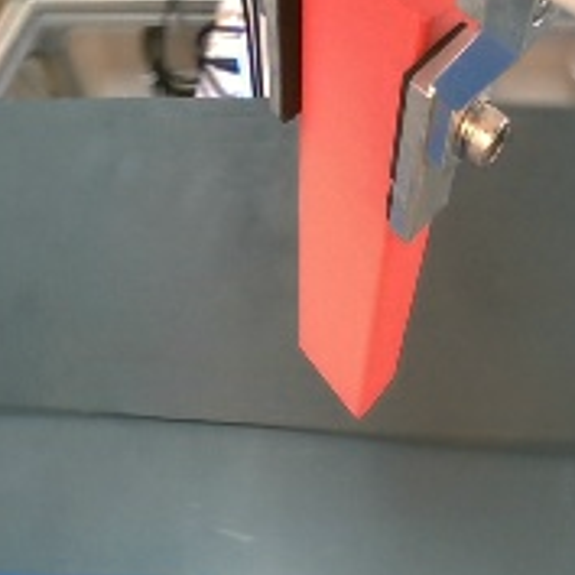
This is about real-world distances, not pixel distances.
Prompt: Tell me the distance between the point at (326,50) and the point at (112,436).
Response: 39.5 cm

Prompt: Find how much deeper the point at (112,436) is than the point at (560,345) in this image.
Response: 7.6 cm

Prompt: How far does the point at (86,50) lie from the point of view of this shot?
Response: 93.7 cm

Prompt: What depth does the camera see the point at (95,316) at?
Response: 45.0 cm

Prompt: Under 20 cm from the camera, the point at (157,128)? Write 1 for yes and 0 for no.
Response: 0

